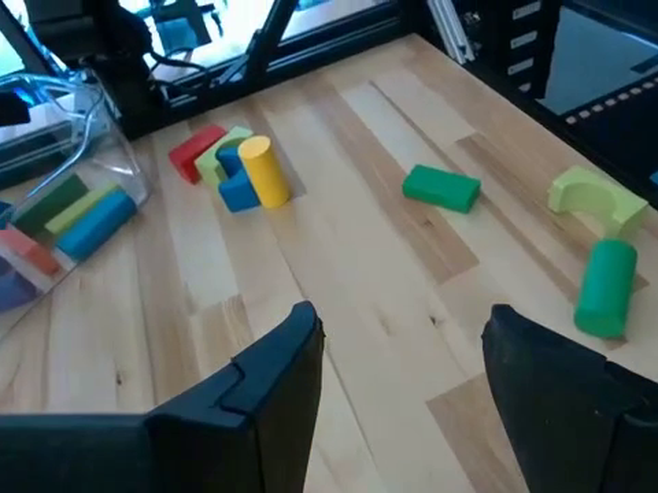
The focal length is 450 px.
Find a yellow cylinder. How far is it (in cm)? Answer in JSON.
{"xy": [254, 149], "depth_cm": 37.6}
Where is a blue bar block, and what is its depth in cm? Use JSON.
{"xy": [102, 221], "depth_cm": 41.3}
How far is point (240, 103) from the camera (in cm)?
54.3
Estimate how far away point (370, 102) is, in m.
0.497
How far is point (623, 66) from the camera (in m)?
1.832
